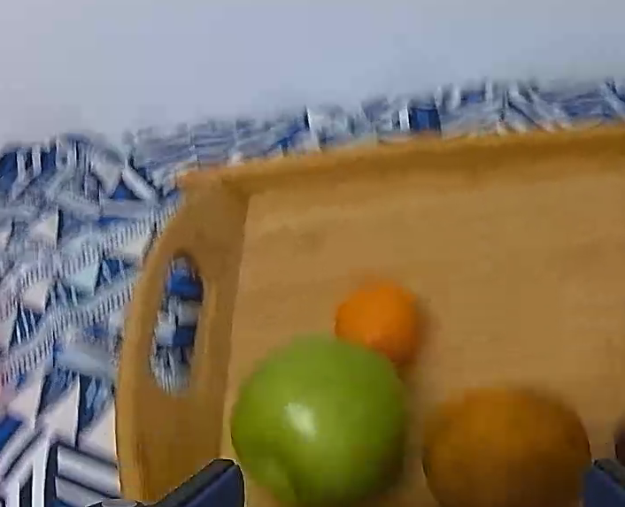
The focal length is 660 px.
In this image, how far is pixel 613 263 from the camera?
28.9 centimetres

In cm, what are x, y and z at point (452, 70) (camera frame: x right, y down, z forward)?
(11.2, -15.4, 52.6)

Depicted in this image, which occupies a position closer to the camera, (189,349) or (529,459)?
(529,459)

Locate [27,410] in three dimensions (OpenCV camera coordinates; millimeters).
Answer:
(-142, 73, 297)

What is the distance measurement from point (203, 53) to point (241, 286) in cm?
26.5

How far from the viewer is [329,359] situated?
0.653 feet

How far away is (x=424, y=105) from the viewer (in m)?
0.495

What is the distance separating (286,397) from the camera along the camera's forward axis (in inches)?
7.57

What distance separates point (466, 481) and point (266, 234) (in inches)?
7.93

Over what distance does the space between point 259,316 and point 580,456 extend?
0.167 metres

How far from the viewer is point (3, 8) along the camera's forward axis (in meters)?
0.475

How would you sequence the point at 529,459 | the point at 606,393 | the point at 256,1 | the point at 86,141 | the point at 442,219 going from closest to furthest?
the point at 529,459 → the point at 606,393 → the point at 442,219 → the point at 256,1 → the point at 86,141

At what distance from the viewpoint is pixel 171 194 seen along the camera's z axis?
1.429ft

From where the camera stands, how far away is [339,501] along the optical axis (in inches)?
7.54

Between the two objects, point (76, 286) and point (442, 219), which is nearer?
point (442, 219)

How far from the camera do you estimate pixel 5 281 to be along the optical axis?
0.386 metres

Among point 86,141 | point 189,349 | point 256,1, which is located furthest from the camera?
point 86,141

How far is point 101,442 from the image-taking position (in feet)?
0.893

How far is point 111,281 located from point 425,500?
224mm

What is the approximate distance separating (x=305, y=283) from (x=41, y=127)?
35.6 cm

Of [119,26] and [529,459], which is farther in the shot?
[119,26]

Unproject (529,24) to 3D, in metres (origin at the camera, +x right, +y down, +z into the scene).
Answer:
(0.172, -0.192, 0.500)

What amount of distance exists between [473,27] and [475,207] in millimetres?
233
